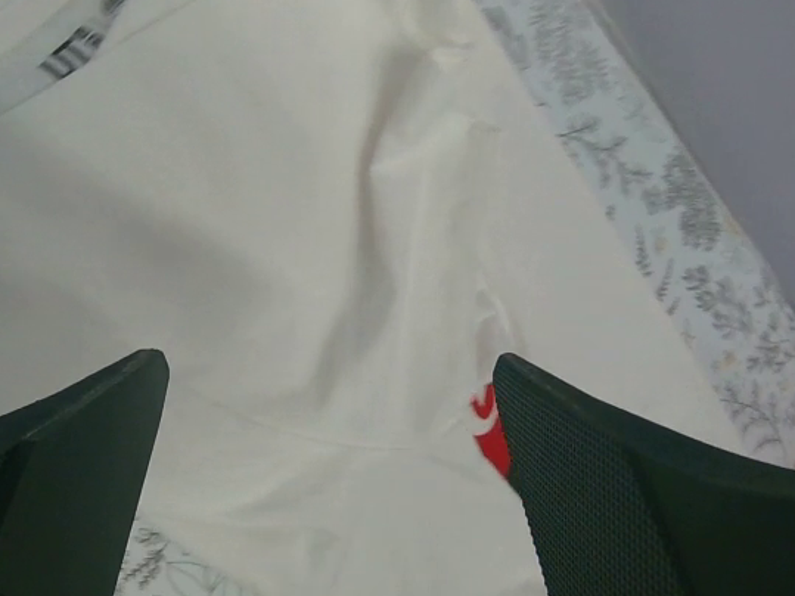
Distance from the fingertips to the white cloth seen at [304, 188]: 11.2 centimeters.
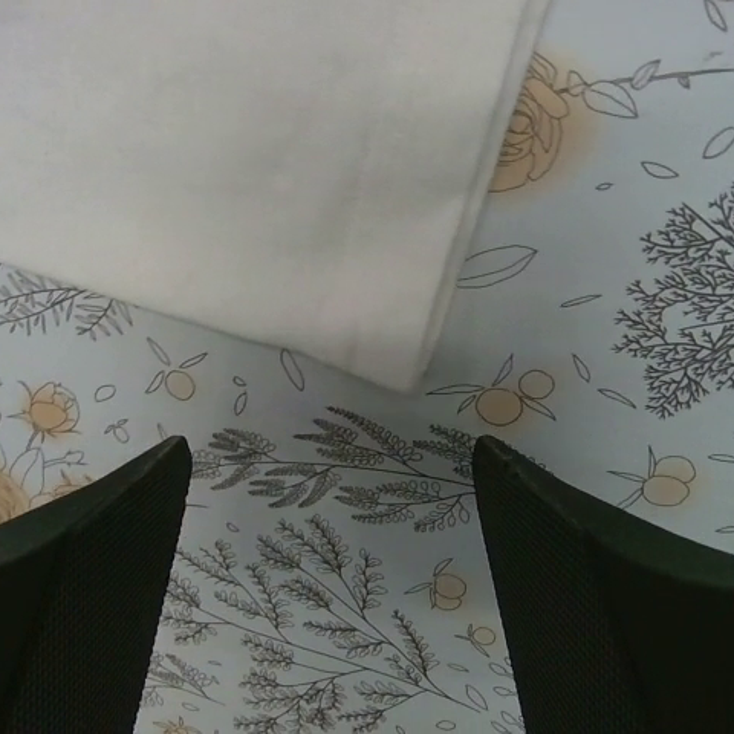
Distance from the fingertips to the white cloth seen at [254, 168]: 7.2 centimeters.
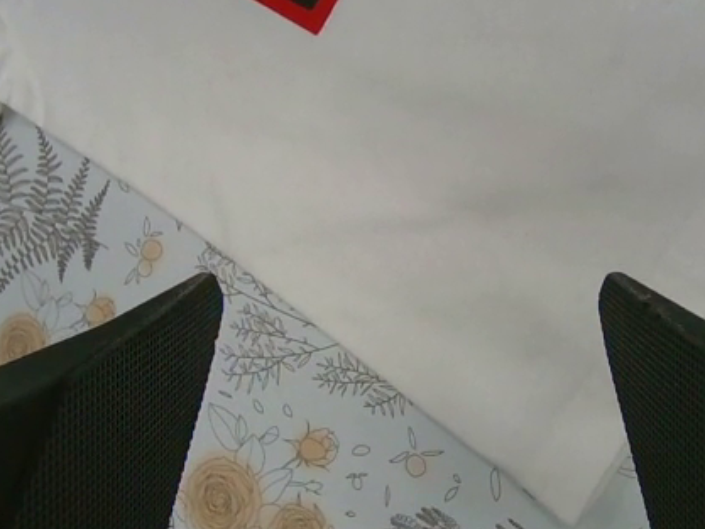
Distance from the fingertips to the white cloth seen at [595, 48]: 18.2 centimeters.
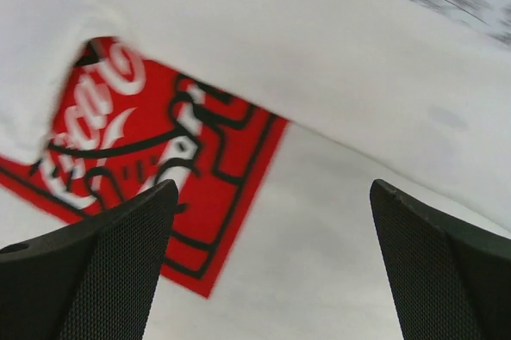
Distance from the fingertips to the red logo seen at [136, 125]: 16.4 centimeters.
